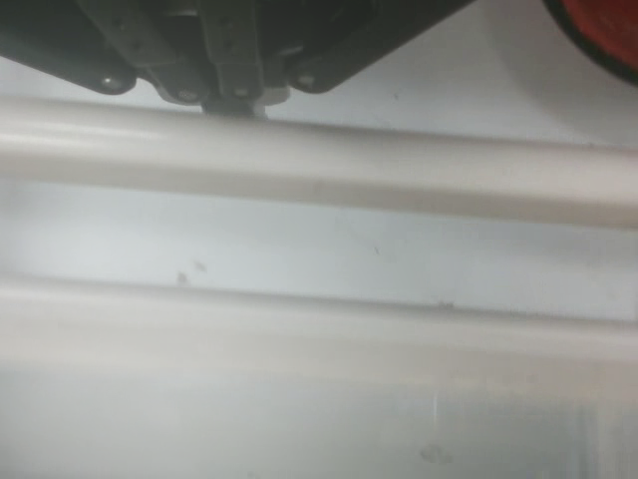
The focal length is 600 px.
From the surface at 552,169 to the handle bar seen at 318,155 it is 5.3 centimetres.
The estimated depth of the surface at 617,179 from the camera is 13.7 centimetres.
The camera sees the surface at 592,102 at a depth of 25.3 centimetres.
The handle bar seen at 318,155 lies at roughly 14.2 centimetres from the camera.
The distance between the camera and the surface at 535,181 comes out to 13.6 centimetres.
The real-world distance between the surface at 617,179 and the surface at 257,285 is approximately 17.5 centimetres.
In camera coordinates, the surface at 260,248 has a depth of 27.9 centimetres.
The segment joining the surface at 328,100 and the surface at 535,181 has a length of 13.4 centimetres.
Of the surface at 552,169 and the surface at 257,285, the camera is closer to the surface at 552,169.
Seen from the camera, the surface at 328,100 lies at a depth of 25.3 centimetres.
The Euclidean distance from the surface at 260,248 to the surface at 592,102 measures 15.6 centimetres.
